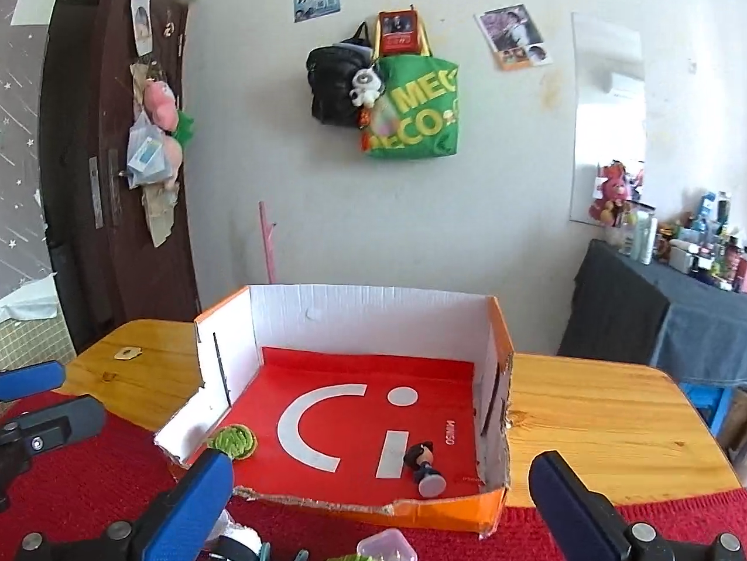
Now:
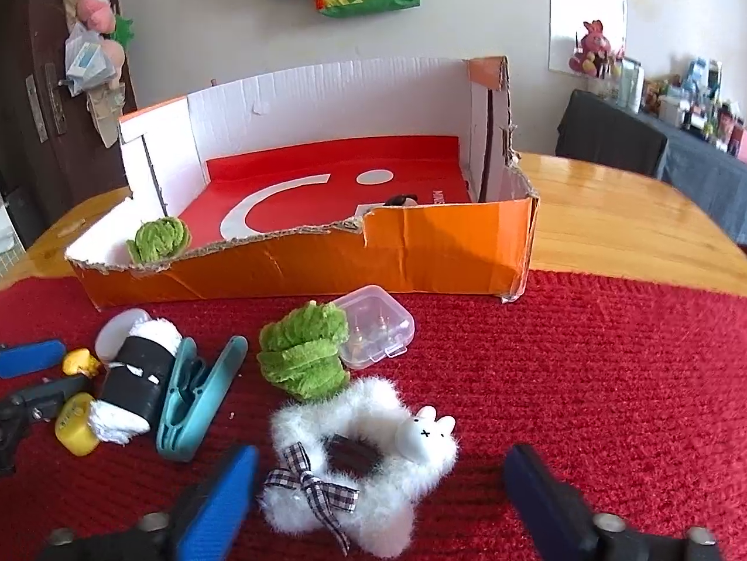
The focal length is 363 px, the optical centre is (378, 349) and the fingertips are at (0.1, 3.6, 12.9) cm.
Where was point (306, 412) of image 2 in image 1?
out of view
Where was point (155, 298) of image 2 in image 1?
[237, 501]
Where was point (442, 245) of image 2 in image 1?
[441, 515]
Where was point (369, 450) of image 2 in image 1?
out of view
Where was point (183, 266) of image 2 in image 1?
[267, 501]
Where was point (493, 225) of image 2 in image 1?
[475, 508]
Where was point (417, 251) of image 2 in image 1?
[425, 517]
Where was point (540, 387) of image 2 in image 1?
out of view
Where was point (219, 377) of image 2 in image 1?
out of view
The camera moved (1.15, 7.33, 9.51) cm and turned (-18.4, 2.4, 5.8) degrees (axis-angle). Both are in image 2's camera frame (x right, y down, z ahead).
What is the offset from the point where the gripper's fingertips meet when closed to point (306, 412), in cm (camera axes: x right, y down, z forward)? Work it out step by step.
Same point in image 1: out of view, so can't triangulate
Estimated depth ~ 12.0 cm
Right of the camera = (x - centre x) * depth / focal length = (306 - 378) * 12.0 / 363 = -2.4 cm
Down from the camera = (y - centre y) * depth / focal length = (412 - 349) * 12.0 / 363 = 2.1 cm
From the fingertips = (right, down, depth) - fingertips = (-2.4, 2.1, 12.0) - (0.1, 3.6, 12.9) = (-2.5, -1.5, -0.9) cm
Is that point where the fingertips would close? maybe
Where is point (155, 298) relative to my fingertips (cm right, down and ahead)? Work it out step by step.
Same point in image 1: (237, 501)
Lens distortion: too large to triangulate
Estimated depth ~ 18.9 cm
Right of the camera ~ -13.6 cm
Down from the camera ~ -3.1 cm
From the fingertips = (right, down, depth) - fingertips = (-13.6, -3.1, 18.9) - (0.1, 3.6, 12.9) = (-13.7, -6.7, 6.0) cm
Is that point where the fingertips would close? no
